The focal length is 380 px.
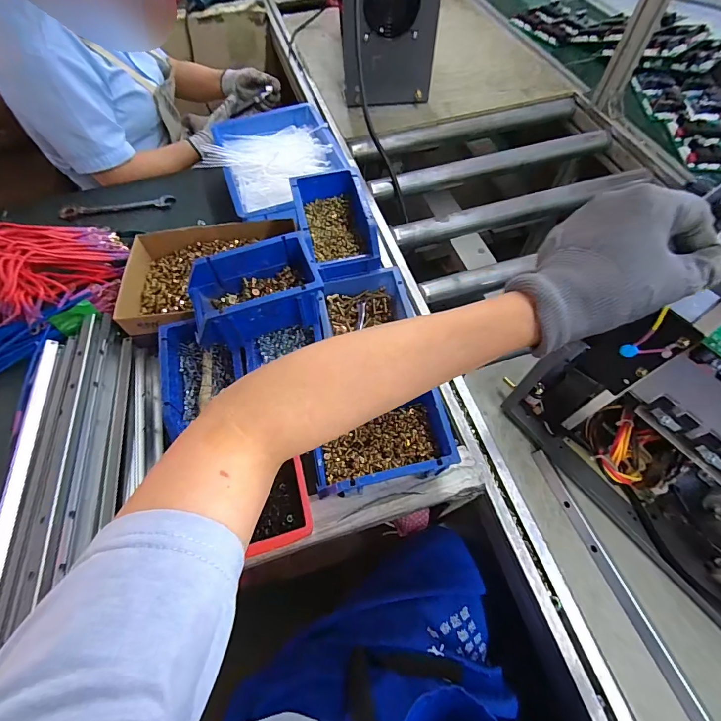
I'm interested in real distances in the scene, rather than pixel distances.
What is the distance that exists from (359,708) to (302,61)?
137.6cm

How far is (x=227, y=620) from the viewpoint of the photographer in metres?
0.183

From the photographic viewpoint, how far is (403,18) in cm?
78.3

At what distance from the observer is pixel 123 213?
0.741 meters

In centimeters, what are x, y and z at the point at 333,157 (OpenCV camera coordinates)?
(-5.2, -38.7, 72.2)

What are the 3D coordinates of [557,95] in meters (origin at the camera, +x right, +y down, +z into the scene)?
(0.484, -0.652, 0.932)

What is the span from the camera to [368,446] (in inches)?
18.25

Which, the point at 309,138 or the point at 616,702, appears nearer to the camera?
the point at 616,702

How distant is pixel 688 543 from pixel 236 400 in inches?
21.63

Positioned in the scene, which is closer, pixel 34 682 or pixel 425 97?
pixel 34 682

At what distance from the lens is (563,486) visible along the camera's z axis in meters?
0.480

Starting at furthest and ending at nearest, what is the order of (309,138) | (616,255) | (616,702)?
1. (309,138)
2. (616,702)
3. (616,255)

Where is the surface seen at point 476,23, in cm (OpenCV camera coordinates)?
(35.1, -101.7, 114.1)

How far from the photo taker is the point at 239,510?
0.200 metres

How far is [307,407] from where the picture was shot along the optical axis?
0.228m

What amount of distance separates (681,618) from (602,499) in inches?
5.14

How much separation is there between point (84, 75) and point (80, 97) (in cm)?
4.5

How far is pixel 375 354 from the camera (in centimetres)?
23.3

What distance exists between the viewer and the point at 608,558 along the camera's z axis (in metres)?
0.437

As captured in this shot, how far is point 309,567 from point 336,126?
990mm

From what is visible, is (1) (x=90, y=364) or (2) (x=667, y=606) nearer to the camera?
(2) (x=667, y=606)

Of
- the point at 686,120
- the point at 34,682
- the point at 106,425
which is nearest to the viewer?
the point at 34,682

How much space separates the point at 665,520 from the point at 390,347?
1.515 feet
